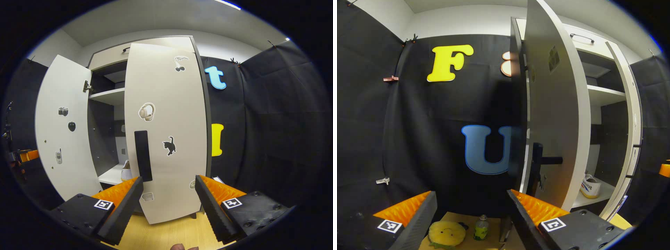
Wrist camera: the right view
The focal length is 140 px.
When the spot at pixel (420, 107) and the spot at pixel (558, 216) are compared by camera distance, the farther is the spot at pixel (420, 107).
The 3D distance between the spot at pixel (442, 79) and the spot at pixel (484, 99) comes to 12.3 inches.
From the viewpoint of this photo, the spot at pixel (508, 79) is 33.2 inches away.
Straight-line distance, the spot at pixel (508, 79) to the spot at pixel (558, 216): 33.8 inches.
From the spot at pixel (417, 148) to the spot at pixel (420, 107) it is 11.2 inches.
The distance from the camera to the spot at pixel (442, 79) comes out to 30.6 inches.
